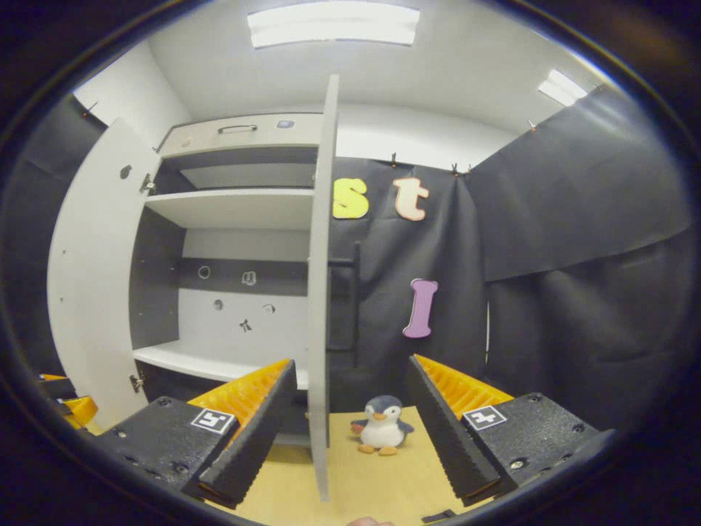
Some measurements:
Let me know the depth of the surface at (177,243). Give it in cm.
60.8 centimetres.
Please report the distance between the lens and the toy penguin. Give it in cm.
50.1 centimetres.
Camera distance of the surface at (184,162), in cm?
47.5 centimetres.
